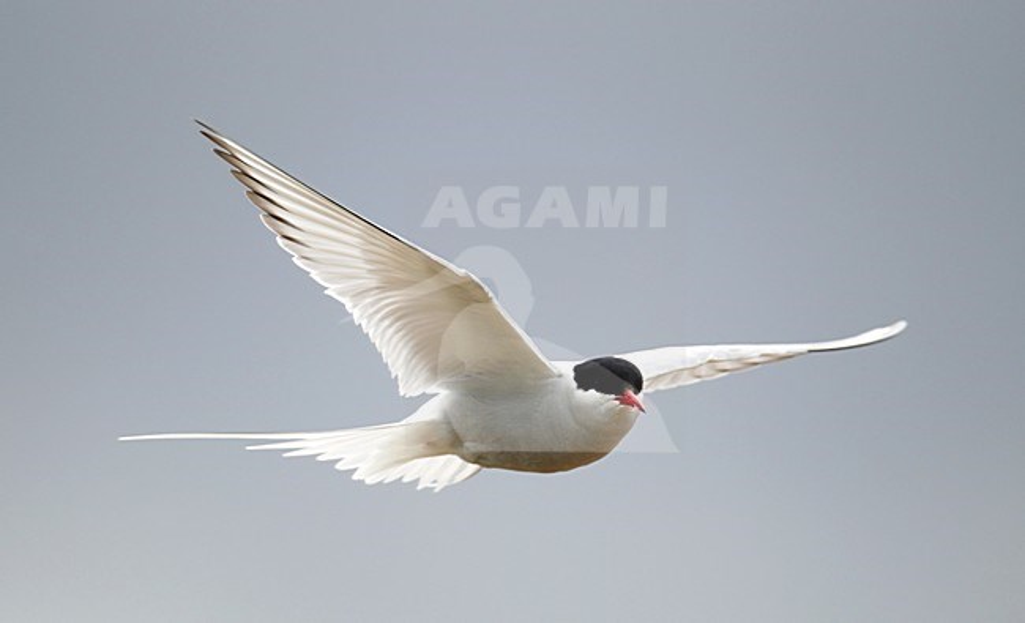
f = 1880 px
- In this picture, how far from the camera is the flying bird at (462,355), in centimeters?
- 149.7cm
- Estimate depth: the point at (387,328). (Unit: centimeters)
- 152.9cm
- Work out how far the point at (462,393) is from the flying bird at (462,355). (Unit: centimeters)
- 3.7cm
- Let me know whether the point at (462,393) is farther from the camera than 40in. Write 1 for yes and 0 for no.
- 1
